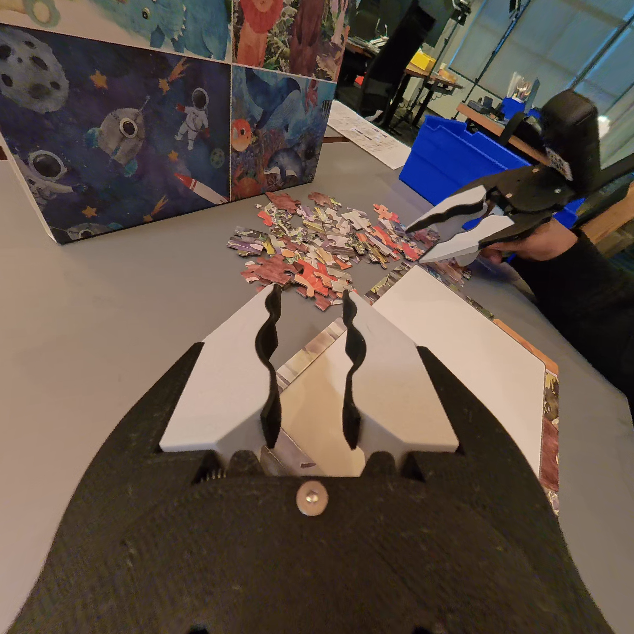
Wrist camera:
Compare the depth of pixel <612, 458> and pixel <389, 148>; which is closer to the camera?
pixel <612, 458>
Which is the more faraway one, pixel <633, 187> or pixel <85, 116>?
pixel <633, 187>
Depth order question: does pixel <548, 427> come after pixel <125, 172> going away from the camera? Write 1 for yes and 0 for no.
1
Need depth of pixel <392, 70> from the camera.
73.1 in
